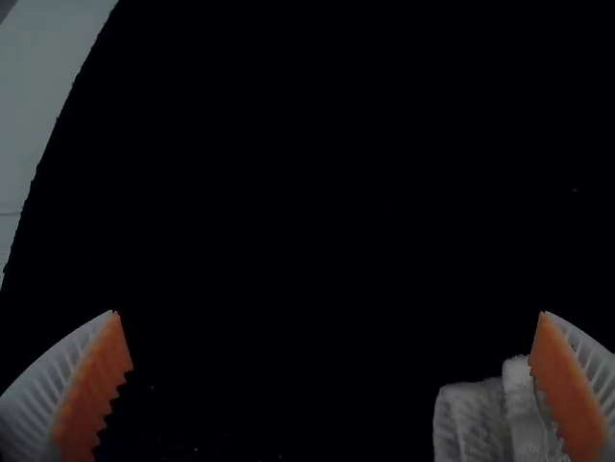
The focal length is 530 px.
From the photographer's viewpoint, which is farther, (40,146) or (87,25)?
(87,25)

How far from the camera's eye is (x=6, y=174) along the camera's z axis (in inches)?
12.39

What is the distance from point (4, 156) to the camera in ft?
1.065

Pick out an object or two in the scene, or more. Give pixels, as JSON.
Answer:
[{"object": "towel", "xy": [474, 419]}]

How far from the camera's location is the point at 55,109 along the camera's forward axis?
1.118 feet

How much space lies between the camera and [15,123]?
13.44 inches

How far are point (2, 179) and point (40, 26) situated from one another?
207 mm

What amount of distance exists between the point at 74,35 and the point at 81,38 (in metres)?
0.014

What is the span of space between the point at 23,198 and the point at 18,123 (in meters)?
0.086

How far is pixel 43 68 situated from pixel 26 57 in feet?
0.154

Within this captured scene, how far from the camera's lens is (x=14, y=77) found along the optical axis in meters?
0.374

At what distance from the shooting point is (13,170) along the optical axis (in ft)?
1.036

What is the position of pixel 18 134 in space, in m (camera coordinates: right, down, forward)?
(-0.248, -0.083, 0.334)

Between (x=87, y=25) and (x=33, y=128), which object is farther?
(x=87, y=25)

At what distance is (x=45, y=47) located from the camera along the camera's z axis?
1.275 ft

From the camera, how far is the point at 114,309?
242mm

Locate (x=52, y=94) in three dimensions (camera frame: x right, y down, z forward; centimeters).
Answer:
(-22.6, -11.6, 35.0)
